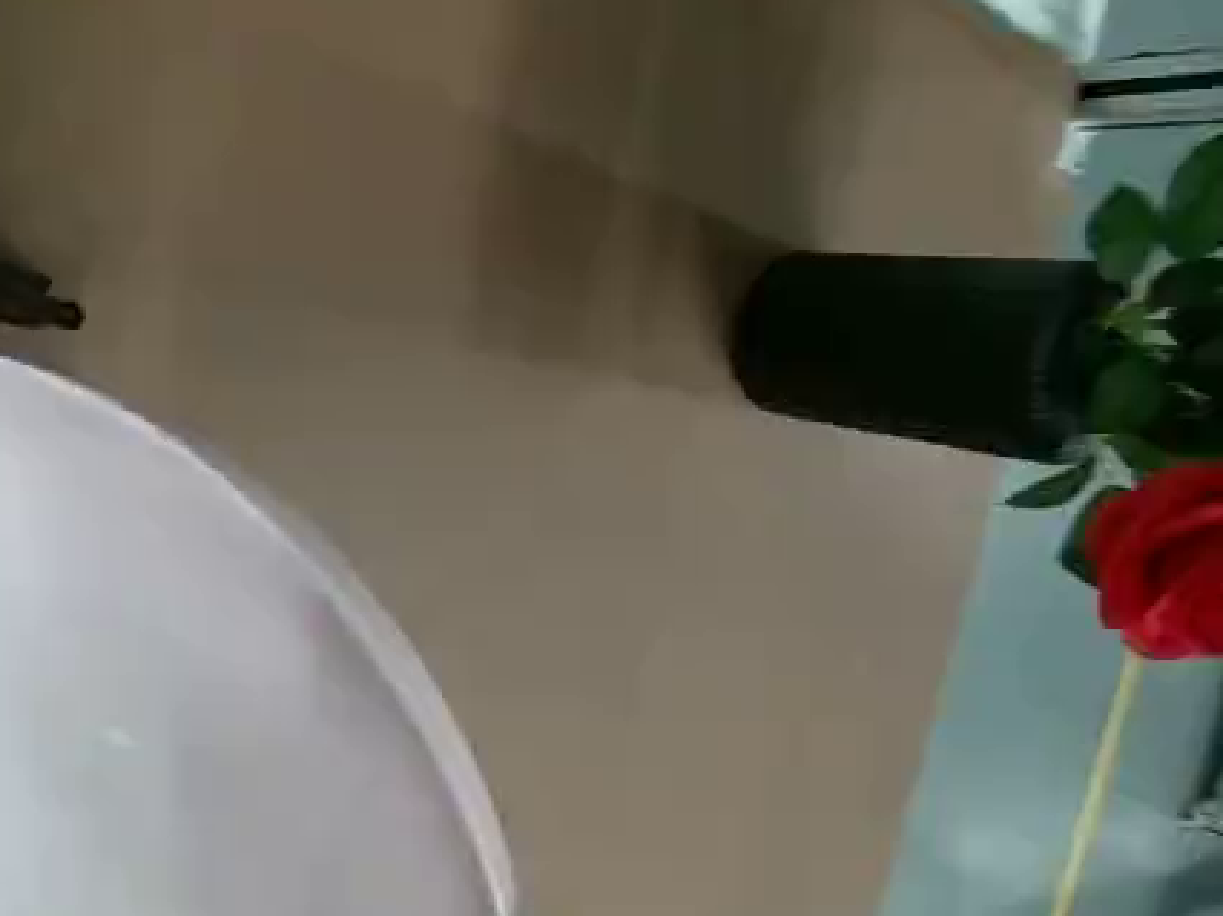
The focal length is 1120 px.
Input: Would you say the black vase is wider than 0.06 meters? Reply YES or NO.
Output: YES
